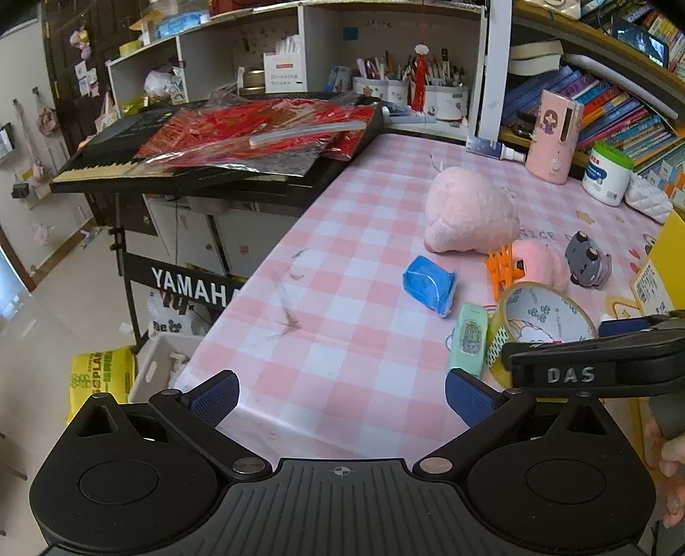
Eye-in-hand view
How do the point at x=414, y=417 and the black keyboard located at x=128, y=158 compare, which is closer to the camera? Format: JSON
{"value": "point at x=414, y=417"}

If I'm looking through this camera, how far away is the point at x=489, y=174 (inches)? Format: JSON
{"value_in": 18.5}

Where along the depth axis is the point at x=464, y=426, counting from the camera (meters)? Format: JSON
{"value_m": 0.192}

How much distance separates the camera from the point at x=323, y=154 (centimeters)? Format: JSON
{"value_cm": 43.3}

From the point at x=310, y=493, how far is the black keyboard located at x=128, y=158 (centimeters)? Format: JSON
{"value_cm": 80.0}

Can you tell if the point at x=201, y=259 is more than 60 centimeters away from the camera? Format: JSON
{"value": true}

